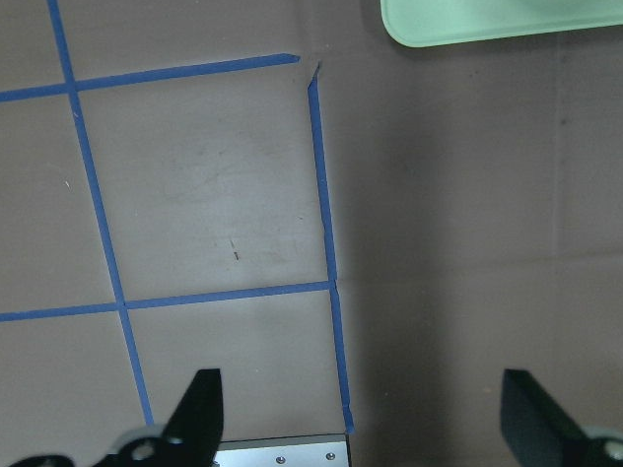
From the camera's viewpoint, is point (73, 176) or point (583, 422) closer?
point (73, 176)

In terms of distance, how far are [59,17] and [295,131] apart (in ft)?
0.815

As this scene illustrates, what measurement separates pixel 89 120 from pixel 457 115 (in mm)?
370

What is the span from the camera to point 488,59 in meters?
0.440

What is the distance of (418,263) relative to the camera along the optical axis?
500 millimetres

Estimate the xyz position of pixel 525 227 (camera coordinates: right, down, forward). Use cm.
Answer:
(22.7, -0.7, 48.4)

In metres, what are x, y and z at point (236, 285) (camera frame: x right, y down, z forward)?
(-0.084, 0.058, 0.514)

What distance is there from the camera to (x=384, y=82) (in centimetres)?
44.9

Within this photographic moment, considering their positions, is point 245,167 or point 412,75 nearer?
point 412,75

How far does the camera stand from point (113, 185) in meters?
0.487

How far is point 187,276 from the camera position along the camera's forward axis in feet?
1.683

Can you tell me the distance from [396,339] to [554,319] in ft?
0.584

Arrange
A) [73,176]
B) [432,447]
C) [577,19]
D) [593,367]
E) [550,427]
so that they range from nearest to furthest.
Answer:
[550,427], [577,19], [73,176], [593,367], [432,447]

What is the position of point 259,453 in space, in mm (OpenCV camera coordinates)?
(-62, 264, 554)

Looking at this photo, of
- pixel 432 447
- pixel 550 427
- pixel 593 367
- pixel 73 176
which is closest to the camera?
pixel 550 427

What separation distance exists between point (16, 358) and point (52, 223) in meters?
0.181

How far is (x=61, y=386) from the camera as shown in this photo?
55.9cm

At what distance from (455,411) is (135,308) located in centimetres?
39.5

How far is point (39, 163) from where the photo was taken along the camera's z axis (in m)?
0.482

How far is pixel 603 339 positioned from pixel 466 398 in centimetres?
16.9

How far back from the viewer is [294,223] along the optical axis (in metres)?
0.492

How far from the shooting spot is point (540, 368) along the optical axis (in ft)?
1.742

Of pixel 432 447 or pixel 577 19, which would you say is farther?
pixel 432 447
